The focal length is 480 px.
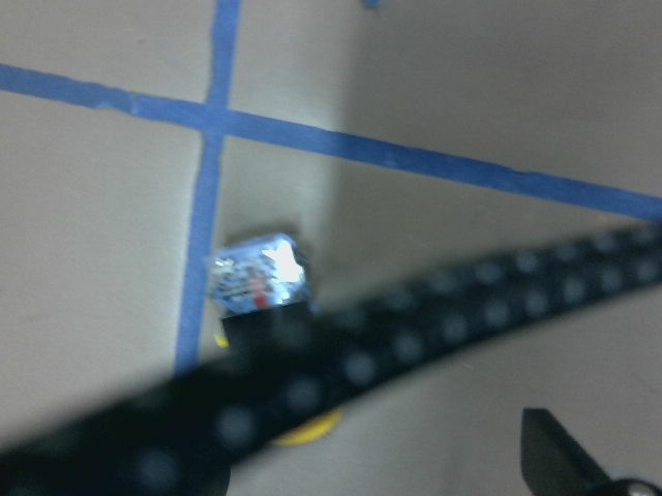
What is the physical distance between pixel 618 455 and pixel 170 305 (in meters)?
0.215

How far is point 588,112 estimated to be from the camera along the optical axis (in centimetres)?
18.9

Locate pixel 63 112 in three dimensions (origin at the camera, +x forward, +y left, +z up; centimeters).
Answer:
(19.1, 10.8, 5.5)

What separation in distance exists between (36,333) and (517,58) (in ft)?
0.762

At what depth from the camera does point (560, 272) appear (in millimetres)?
203

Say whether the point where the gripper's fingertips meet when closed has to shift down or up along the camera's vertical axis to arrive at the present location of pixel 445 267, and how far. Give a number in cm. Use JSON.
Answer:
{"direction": "up", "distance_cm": 5.0}

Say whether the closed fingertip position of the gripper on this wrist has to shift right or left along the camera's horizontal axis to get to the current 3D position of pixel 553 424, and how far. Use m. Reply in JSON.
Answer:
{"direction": "right", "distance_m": 0.048}

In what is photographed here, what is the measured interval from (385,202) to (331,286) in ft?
0.139

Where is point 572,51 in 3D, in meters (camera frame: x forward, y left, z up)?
(0.184, -0.092, 0.077)

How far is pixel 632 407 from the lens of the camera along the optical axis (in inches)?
8.51

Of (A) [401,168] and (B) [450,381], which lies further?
(B) [450,381]

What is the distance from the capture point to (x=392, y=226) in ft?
0.652

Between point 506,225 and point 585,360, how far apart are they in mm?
72

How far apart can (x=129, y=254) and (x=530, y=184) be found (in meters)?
0.169

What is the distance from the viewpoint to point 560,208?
19.7 centimetres

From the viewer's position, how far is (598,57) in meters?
0.185

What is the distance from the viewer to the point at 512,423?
0.717 feet

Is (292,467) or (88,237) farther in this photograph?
(292,467)

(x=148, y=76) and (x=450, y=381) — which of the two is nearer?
(x=148, y=76)

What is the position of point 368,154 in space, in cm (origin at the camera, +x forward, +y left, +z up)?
(19.3, -1.4, 3.8)

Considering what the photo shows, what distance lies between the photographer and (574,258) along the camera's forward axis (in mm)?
201

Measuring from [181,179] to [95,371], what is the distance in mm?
96

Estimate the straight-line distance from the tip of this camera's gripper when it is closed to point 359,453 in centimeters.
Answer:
7.3

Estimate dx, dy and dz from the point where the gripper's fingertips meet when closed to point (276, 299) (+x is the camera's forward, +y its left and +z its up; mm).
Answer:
(24, 34, 39)

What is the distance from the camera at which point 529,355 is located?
0.693 feet
